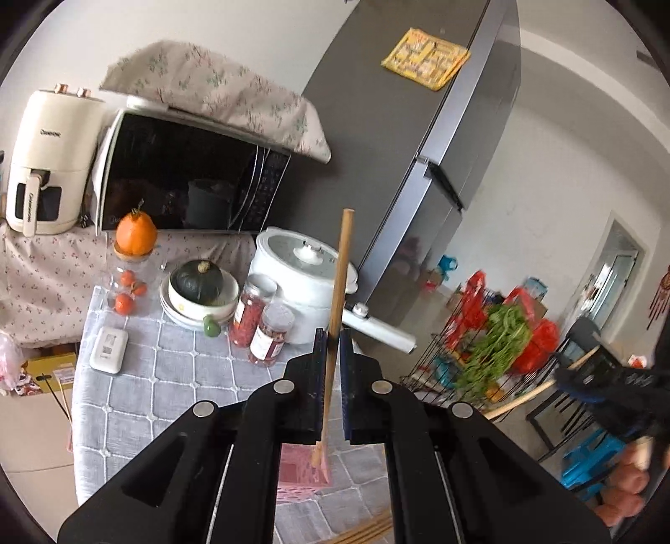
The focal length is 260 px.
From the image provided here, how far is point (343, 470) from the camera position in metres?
0.329

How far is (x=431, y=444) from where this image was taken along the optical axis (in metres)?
0.056

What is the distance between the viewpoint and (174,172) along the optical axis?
0.432m

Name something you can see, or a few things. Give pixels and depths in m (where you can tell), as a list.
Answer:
- white remote (109, 342)
- white pot (302, 280): 0.478 m
- wooden chopstick (340, 288): 0.129 m
- pink basket (303, 470)
- dark squash (199, 288): 0.443 m

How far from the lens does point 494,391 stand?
0.509 m

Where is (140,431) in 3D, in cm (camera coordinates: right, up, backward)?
(-26.9, -22.0, -23.0)

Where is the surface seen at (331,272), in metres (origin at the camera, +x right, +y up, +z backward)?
(-0.006, 0.002, -0.549)

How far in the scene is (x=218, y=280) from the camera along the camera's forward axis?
48.6 cm

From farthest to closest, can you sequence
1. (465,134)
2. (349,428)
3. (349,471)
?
(465,134)
(349,471)
(349,428)

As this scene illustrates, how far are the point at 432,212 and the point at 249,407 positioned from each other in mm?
830

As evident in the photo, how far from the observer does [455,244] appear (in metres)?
2.695

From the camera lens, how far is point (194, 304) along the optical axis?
41.7cm

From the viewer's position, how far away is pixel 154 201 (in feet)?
1.414

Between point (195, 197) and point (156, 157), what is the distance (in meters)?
0.144

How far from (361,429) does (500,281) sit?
2.955 metres

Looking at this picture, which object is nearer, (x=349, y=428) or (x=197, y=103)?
(x=349, y=428)

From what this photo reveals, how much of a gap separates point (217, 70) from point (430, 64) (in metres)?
0.608

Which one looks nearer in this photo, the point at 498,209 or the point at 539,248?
the point at 539,248
